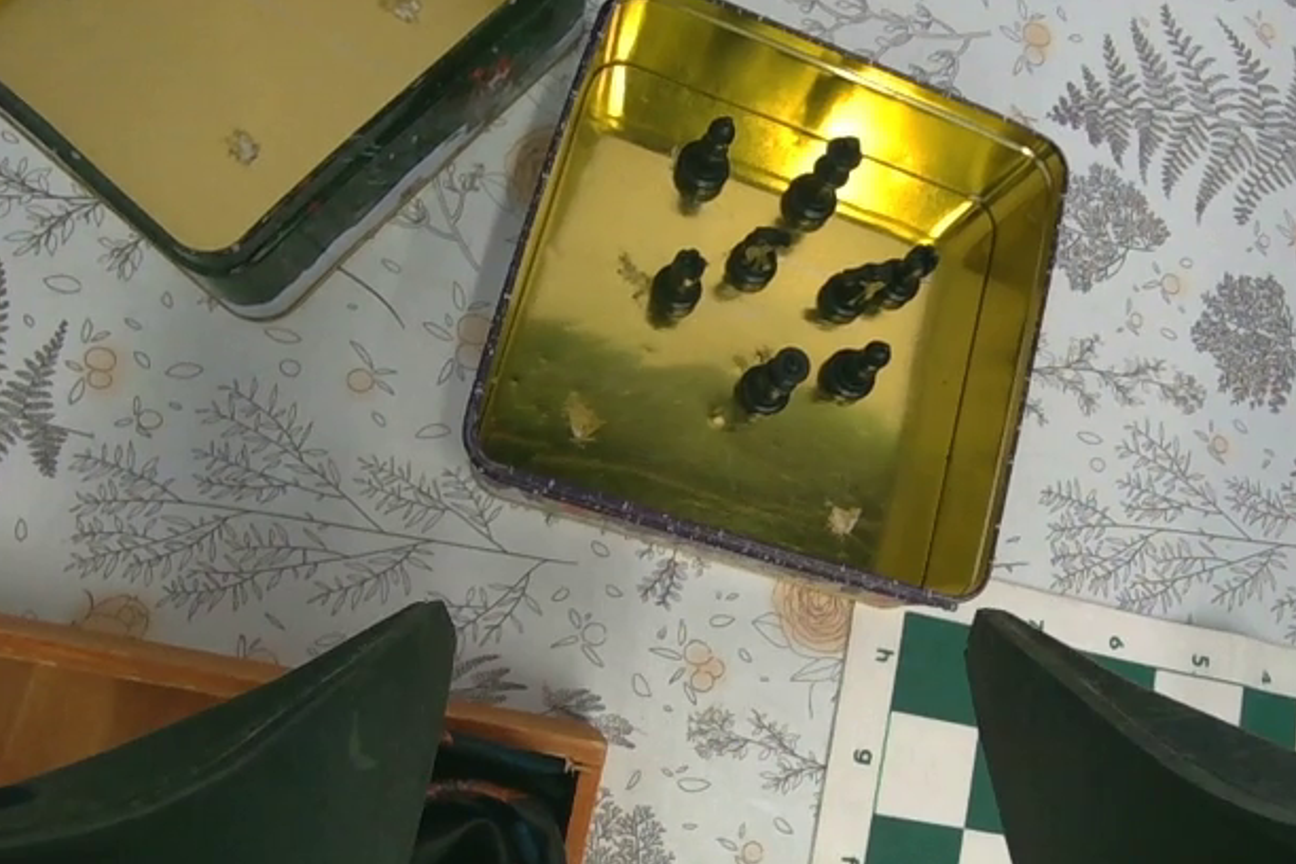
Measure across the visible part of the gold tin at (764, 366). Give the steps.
Actual size ~ 17.6 cm
Edges: (711, 547), (856, 58)
Size in the image = sqrt((856 - 711)**2 + (547 - 58)**2) = 510 px
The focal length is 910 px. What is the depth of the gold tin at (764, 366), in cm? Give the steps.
Depth = focal length * actual size / size in the image = 910 * 17.6 / 510 = 31.4 cm
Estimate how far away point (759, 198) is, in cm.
34.8
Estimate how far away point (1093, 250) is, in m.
0.383
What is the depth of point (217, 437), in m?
0.293
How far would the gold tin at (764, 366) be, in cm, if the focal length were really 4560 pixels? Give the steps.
Depth = focal length * actual size / size in the image = 4560 * 17.6 / 510 = 157.4 cm
